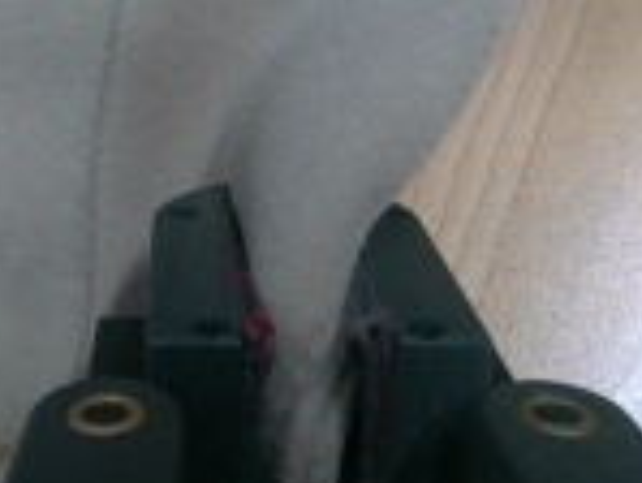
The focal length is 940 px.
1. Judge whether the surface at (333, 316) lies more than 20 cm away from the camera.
no
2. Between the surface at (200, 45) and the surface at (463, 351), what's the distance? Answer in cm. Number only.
5.1
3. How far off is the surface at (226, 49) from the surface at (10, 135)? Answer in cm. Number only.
2.8
